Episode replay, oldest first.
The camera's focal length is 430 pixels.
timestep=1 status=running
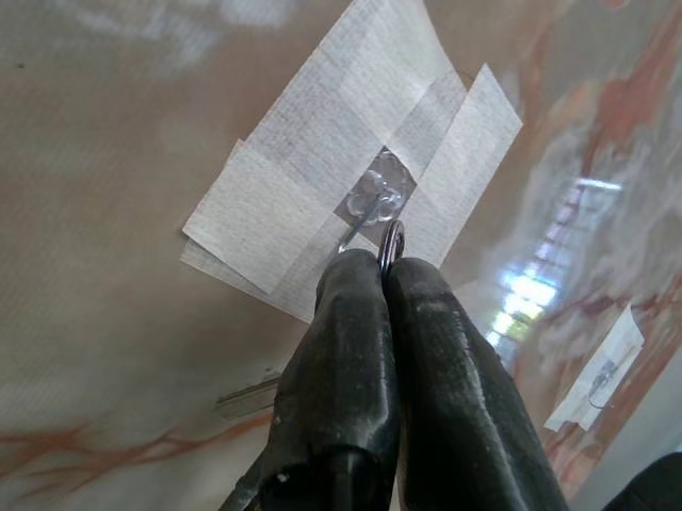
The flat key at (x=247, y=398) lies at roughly 135 millimetres from the camera.
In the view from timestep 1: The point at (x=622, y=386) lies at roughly 389 millimetres from the camera.
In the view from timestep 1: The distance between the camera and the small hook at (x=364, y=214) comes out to 130 millimetres.
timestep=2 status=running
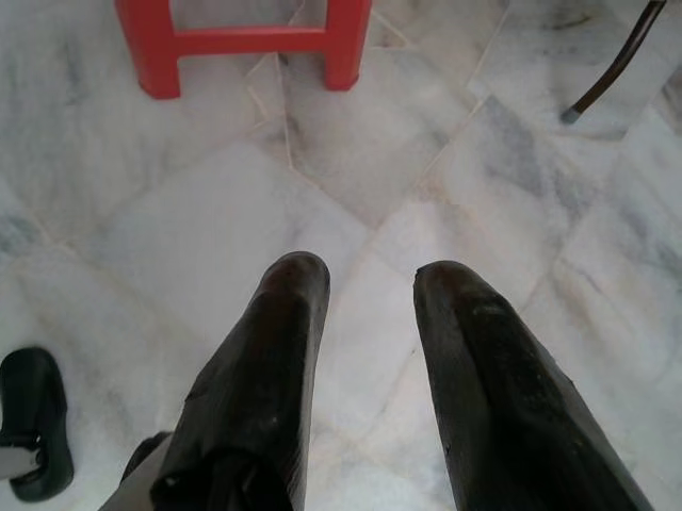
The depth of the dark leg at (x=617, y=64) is 707 millimetres.
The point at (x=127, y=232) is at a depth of 631 millimetres.
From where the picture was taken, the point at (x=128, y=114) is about 651 millimetres away.
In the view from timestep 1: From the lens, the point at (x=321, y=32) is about 100 millimetres away.
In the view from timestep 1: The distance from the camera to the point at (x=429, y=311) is 67 millimetres.
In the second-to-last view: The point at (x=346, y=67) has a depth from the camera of 110 millimetres.
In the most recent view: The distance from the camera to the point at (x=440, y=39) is 771 millimetres.
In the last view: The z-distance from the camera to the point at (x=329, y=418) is 650 millimetres.
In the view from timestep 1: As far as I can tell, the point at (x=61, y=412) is 103 millimetres from the camera.
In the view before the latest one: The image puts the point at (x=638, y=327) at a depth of 347 millimetres.
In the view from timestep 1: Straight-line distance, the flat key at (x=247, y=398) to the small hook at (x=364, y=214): 68 millimetres.
